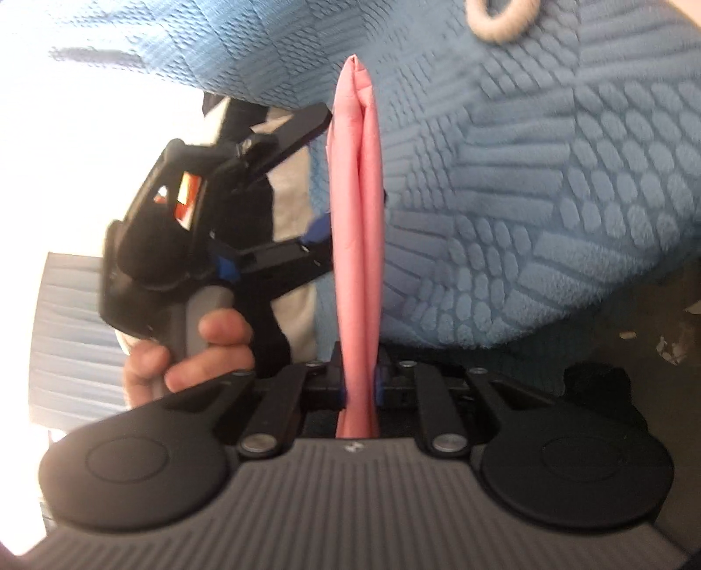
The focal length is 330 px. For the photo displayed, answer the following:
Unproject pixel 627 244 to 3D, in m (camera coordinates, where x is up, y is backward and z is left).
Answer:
(0.013, -0.086, -0.098)

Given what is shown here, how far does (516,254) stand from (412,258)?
90 millimetres

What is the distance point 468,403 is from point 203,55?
48.4 cm

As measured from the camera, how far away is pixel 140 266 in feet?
0.50

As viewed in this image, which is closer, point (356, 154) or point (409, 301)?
point (356, 154)

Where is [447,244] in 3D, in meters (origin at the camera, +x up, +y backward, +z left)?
(0.021, -0.189, -0.055)

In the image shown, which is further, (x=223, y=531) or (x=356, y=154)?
(x=356, y=154)

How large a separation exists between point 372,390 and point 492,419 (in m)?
0.05

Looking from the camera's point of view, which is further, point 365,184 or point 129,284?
point 129,284

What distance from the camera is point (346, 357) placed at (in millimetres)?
102

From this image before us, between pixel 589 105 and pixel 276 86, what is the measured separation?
0.41 meters

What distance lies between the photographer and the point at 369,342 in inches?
4.06

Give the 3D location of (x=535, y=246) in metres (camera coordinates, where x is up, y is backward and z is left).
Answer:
(0.015, -0.129, -0.080)

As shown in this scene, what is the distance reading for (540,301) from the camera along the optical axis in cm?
12.5

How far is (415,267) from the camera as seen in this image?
0.715ft

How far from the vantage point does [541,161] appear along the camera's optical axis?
126mm

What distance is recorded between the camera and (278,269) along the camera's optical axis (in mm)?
210

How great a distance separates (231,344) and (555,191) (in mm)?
185

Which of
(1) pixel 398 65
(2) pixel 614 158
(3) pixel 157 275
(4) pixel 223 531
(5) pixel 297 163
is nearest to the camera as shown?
(4) pixel 223 531

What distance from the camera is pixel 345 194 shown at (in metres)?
0.10

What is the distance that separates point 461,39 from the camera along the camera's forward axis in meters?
0.18

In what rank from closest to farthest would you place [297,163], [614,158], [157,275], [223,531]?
[223,531] → [614,158] → [157,275] → [297,163]

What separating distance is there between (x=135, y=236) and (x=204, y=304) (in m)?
0.06
